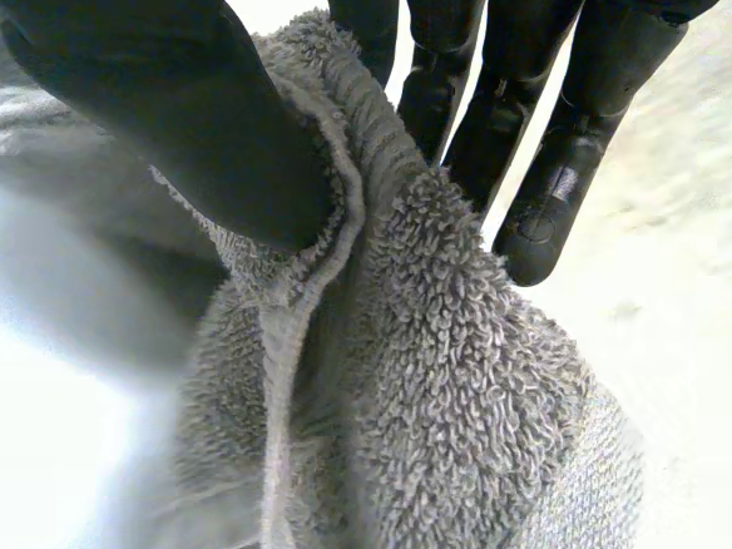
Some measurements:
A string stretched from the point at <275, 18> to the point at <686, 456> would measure 76.2 cm.
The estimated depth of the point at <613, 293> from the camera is 65.8 cm.
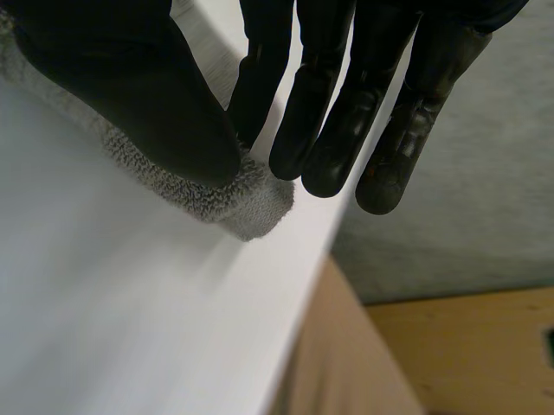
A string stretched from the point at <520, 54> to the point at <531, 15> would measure 5.2 cm.
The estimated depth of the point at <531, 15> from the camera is 48.6 cm.
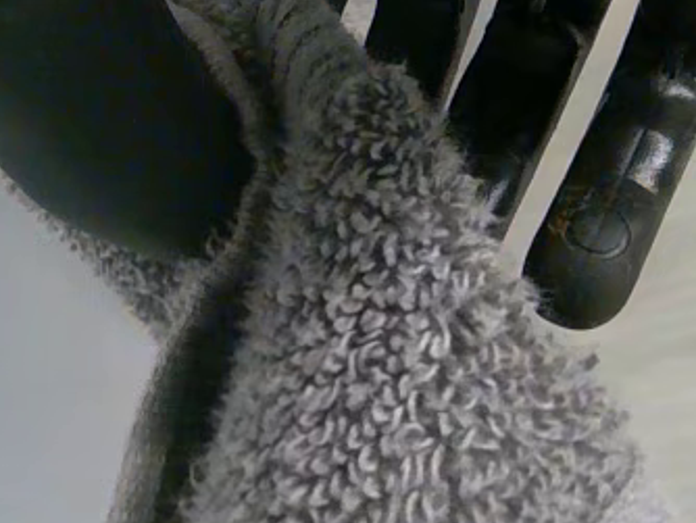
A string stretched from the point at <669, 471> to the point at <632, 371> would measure 7.2 cm.
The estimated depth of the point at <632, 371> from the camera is 58.1 cm.
